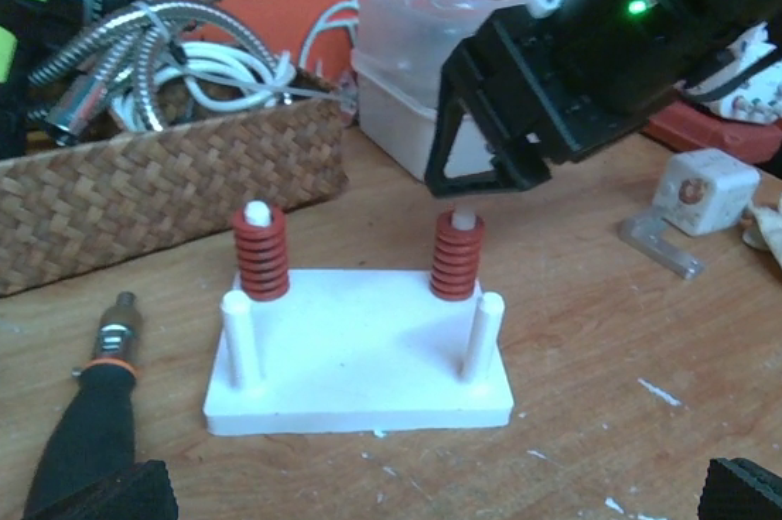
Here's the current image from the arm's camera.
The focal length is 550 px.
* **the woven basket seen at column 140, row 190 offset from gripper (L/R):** 0.189 m left
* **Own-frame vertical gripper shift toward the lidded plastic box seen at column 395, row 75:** Up
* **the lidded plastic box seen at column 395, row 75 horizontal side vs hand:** Left
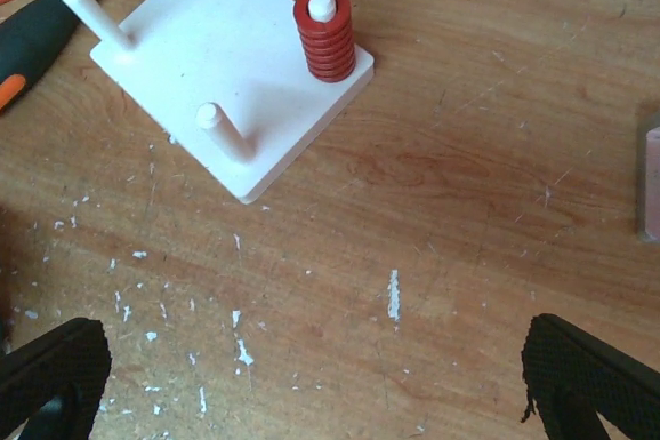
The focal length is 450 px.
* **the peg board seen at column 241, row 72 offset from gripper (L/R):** 0.050 m left
